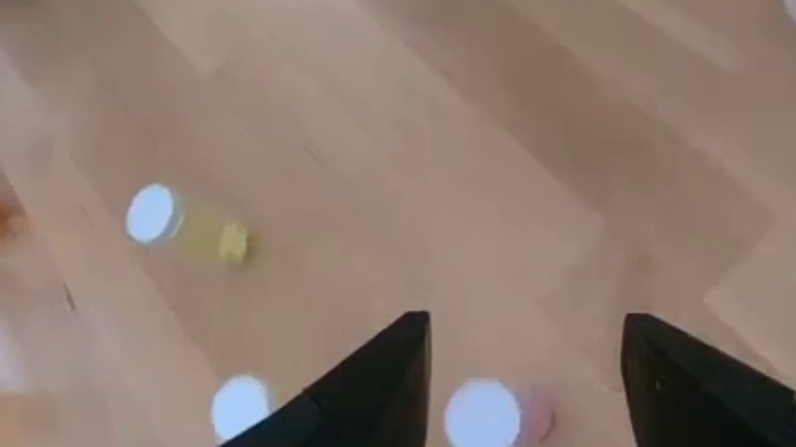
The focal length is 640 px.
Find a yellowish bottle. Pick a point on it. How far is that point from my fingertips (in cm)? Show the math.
Where the fingertips would meet: at (522, 348), depth ~ 10.9 cm
Yellowish bottle: at (172, 221), depth ~ 27.9 cm
Forward = object depth - fingertip depth = 27.9 - 10.9 = 17.0 cm
Right of the fingertips ~ -13.7 cm
Down from the fingertips ~ -2.7 cm
Total distance = sqrt(forward**2 + right**2 + down**2) = sqrt(17.0**2 + (-13.7)**2 + (-2.7)**2) = 22.0 cm
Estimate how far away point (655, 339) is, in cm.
9.6
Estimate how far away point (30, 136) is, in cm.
41.7
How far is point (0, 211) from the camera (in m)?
0.407
